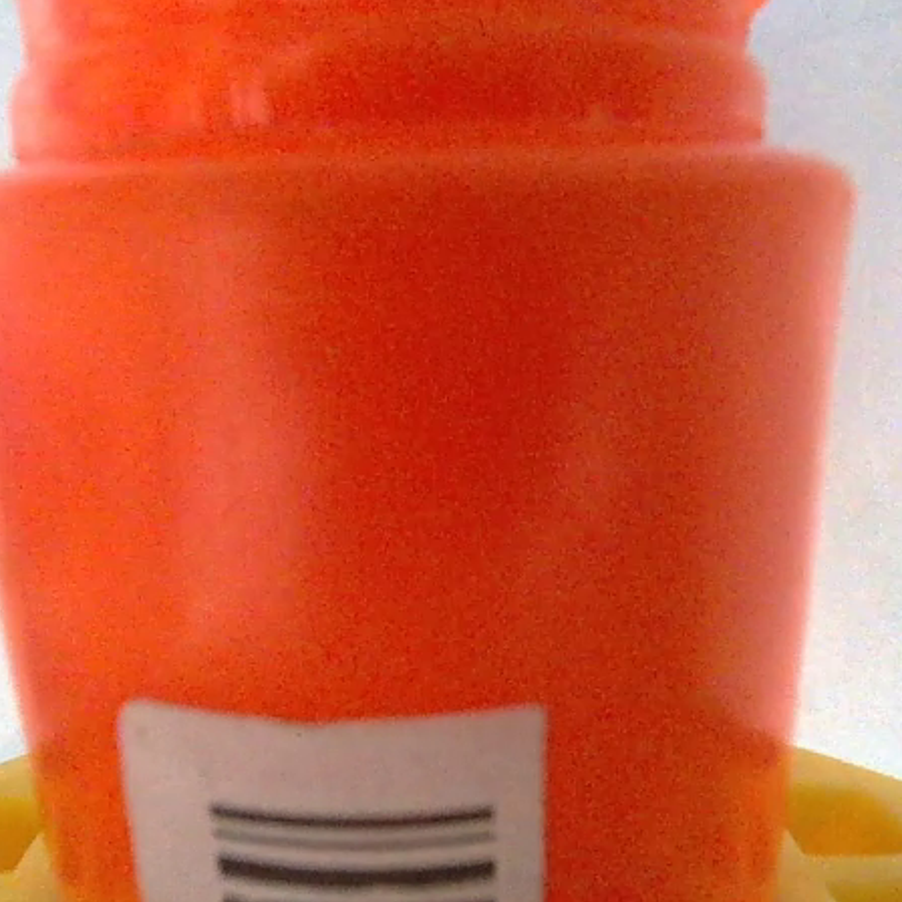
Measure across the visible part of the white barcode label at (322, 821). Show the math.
Actual span ≈ 2.6 cm
Edge pixels: (131, 821), (542, 821)
Span in the image = 542 − 131 = 411 px
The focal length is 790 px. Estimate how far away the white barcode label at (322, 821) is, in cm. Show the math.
Distance = focal length × actual span / span in the image = 790 × 2.6 / 411 = 5.0 cm
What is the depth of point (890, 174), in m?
0.09
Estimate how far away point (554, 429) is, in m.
0.04
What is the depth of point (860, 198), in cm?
9.3
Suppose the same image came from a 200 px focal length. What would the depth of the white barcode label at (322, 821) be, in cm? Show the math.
Distance = focal length × actual span / span in the image = 200 × 2.6 / 411 = 1.3 cm
